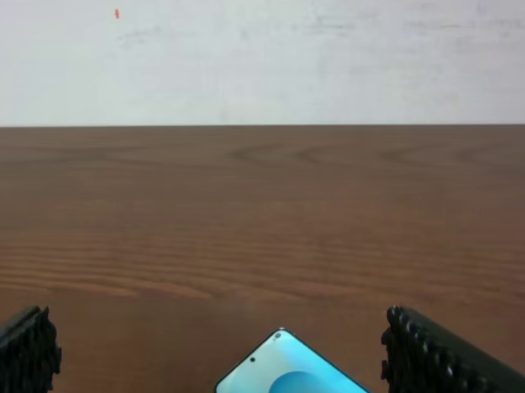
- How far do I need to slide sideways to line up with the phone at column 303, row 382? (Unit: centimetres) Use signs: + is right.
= +4.8
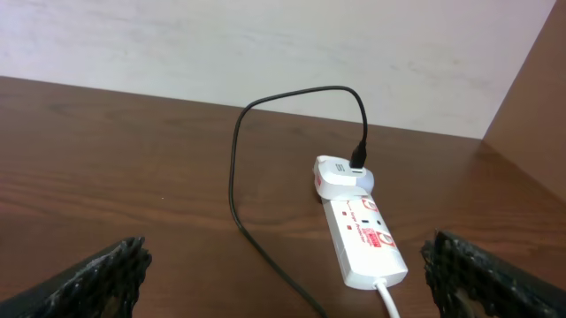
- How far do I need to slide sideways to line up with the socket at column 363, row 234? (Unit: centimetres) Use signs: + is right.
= +8.6
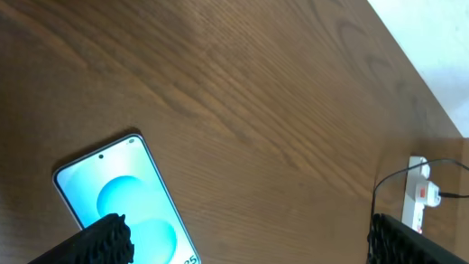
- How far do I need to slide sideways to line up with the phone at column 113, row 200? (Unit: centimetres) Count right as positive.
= -11.2
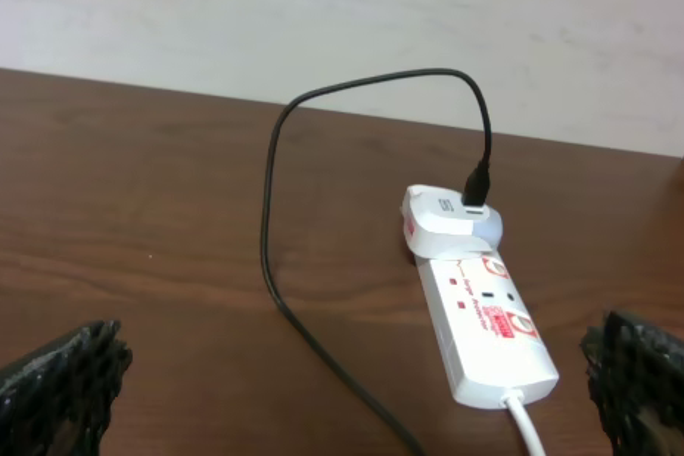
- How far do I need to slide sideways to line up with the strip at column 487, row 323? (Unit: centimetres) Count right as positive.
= +8.6
